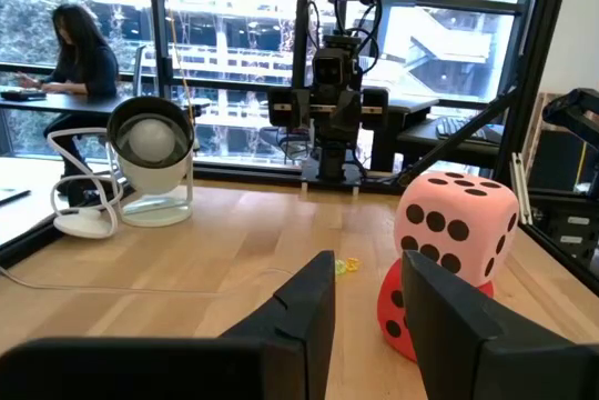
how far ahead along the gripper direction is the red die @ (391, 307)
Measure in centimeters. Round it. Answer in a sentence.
Along the gripper's pointing direction, the red die @ (391, 307) lies ahead of the fingertips by 17 cm.
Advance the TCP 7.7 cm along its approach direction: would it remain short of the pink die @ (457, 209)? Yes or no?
Yes
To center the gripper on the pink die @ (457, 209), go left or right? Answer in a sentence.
Horizontally, the pink die @ (457, 209) is offset from the gripper to the right.
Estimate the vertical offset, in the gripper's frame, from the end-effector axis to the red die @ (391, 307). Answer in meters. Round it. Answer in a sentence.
In the tool frame, the vertical correction needed to align with the red die @ (391, 307) is 0.14 m down.
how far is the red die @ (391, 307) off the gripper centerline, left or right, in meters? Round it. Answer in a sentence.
Compared with the fingertips, the red die @ (391, 307) sits off to the side by 0.04 m to the right.
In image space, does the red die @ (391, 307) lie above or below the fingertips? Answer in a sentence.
The red die @ (391, 307) appears below the fingertips in the frame.
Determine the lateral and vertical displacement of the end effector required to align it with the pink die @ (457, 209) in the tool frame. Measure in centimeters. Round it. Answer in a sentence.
The sideways and vertical offset from the gripper's axis to the pink die @ (457, 209) is 9 cm to the right and 4 cm down.
